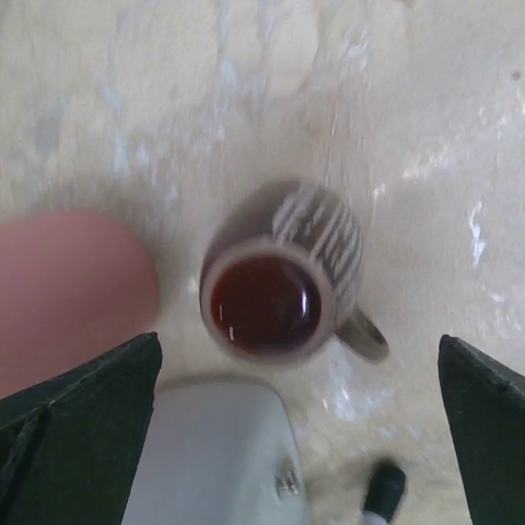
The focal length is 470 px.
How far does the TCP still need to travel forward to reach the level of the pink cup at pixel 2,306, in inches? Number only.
0.3

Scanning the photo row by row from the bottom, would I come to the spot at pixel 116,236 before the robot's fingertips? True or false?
false

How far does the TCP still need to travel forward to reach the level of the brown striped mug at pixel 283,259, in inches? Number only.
0.5

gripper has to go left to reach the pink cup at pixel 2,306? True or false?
true

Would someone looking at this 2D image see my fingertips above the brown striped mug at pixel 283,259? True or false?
false

